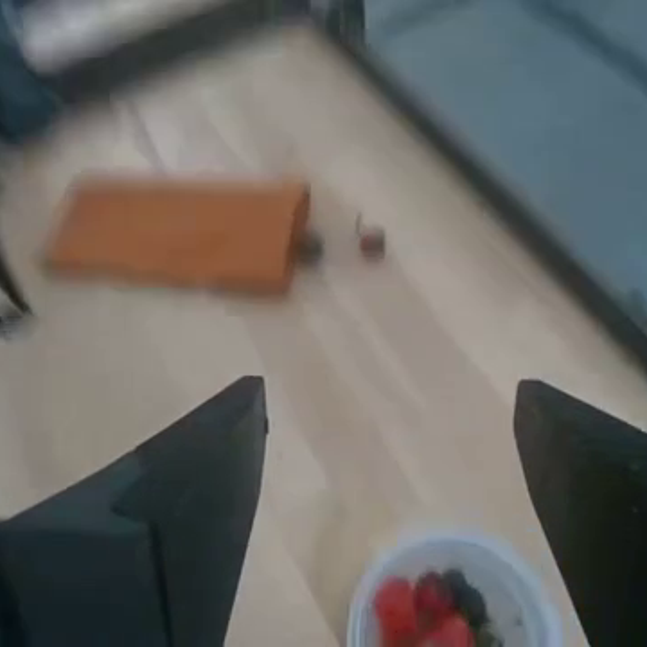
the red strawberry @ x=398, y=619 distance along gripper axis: 149 millimeters
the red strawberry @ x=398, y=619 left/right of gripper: Right
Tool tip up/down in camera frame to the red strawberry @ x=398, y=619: Down
